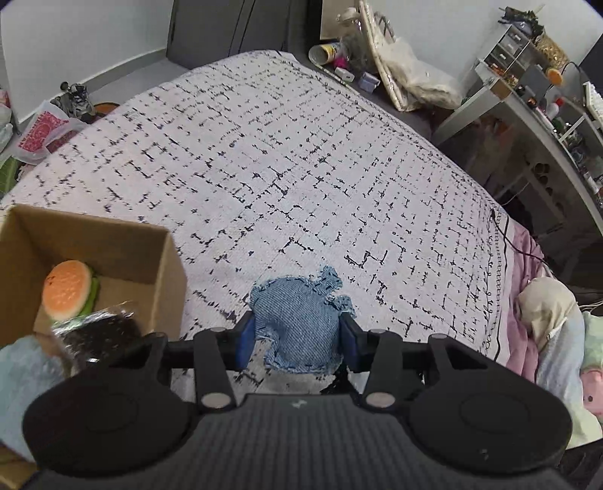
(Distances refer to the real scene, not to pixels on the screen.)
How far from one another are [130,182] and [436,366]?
0.335 metres

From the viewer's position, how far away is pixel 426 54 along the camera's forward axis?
72.5cm

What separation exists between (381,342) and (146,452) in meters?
0.081

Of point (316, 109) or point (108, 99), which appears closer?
point (316, 109)

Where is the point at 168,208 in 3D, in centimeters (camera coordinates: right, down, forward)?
(-14.1, -4.8, 27.9)

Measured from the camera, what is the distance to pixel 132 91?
993 mm

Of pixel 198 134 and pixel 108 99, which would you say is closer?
pixel 198 134

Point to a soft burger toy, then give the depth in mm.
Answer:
(68,288), 174 mm

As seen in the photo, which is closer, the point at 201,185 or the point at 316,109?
the point at 201,185

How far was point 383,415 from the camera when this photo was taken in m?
0.054

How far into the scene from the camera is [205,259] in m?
0.264

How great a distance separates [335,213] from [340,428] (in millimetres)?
304

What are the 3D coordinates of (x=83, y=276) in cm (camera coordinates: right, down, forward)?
(-18.3, 2.0, 18.7)

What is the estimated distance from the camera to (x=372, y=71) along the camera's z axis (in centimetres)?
63.7

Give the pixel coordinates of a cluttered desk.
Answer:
[528, 94]

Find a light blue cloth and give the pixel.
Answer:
(22,384)

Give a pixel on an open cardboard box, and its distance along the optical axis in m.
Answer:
(94, 264), 0.199 m

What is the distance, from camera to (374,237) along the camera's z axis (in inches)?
13.33

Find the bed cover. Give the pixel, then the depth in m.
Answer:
(301, 169), 0.363 m

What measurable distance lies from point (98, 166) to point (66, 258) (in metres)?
0.141

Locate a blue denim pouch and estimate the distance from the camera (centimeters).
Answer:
(299, 323), 13.6 centimeters

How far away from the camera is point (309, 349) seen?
13.1 centimetres

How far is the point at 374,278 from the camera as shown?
0.308 metres
